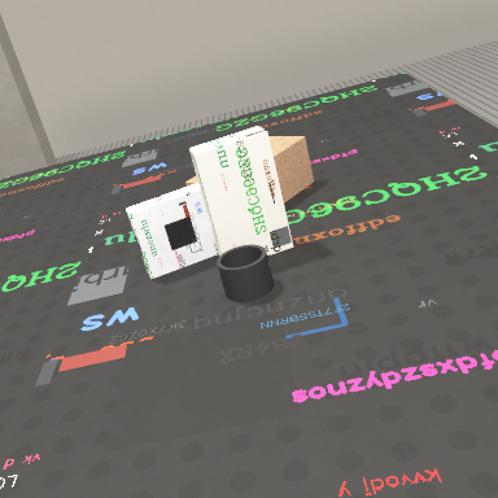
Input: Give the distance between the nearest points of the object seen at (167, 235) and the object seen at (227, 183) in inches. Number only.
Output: 0.4
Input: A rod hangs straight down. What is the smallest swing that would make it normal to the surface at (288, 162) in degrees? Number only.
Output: 90
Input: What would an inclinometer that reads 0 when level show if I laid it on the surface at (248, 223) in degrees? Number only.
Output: 90
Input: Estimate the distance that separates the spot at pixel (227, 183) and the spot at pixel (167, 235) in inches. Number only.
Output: 2.7
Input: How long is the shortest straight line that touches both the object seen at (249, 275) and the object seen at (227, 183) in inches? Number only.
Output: 0.8
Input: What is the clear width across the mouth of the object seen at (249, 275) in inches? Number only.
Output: 1.2
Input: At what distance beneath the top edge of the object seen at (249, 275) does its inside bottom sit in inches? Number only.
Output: 0.8
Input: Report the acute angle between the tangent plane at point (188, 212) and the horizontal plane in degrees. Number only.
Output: 90
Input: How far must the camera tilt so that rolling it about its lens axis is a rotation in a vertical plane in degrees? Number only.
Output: 26
